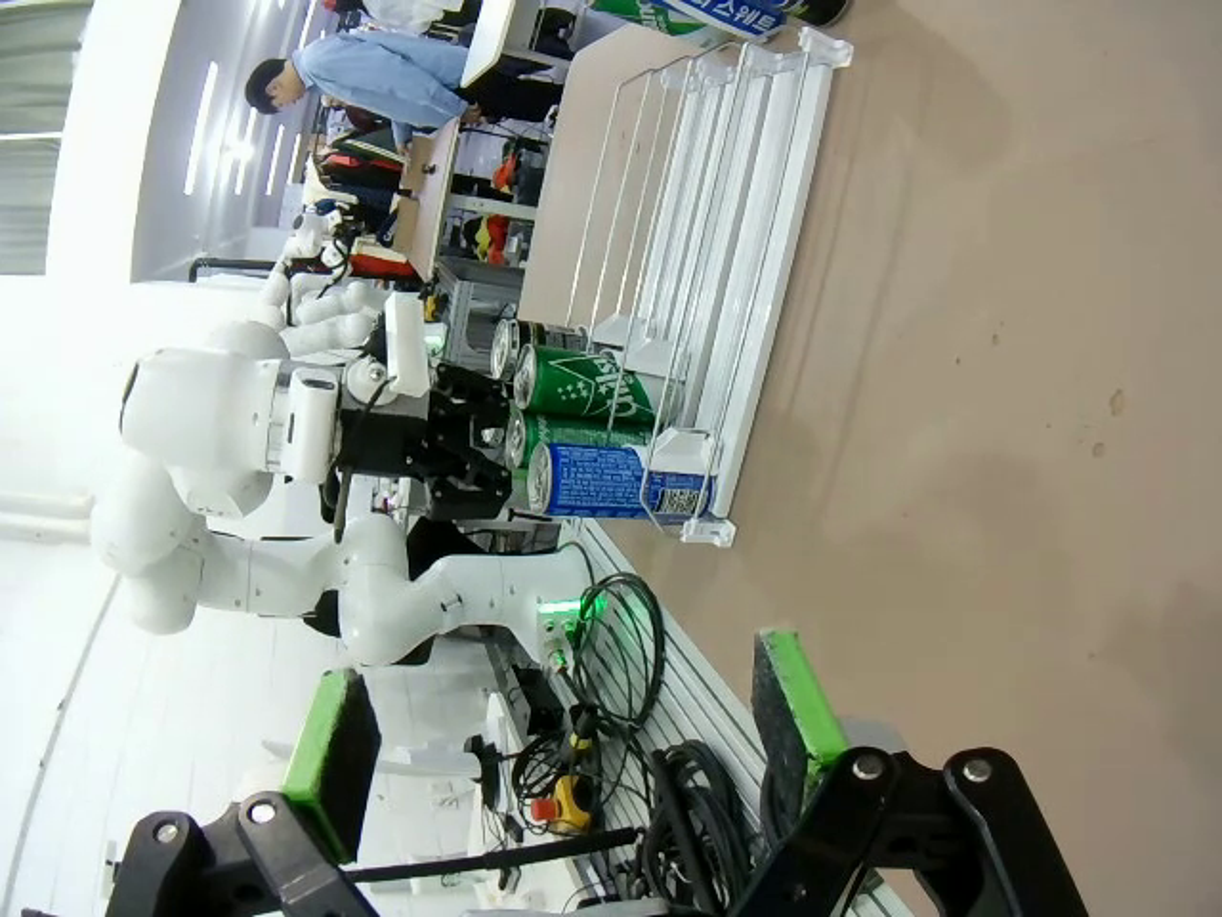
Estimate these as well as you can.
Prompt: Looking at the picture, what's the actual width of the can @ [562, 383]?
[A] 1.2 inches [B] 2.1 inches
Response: B

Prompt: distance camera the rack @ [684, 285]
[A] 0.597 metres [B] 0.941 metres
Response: A

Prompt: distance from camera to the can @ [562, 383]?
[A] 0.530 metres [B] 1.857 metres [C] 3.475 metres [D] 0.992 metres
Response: A

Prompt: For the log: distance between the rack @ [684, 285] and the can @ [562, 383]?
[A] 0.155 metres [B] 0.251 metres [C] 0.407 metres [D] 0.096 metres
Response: A

